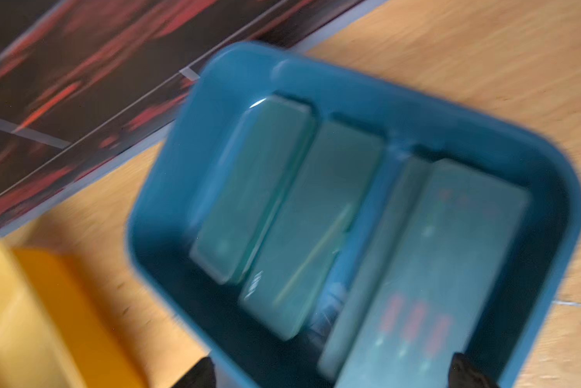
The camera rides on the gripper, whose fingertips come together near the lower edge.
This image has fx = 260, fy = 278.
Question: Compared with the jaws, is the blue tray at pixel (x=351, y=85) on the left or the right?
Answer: Right.

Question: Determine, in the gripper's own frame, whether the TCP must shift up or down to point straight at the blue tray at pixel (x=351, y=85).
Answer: Up.

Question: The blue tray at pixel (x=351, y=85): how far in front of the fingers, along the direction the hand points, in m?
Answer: 0.186 metres.

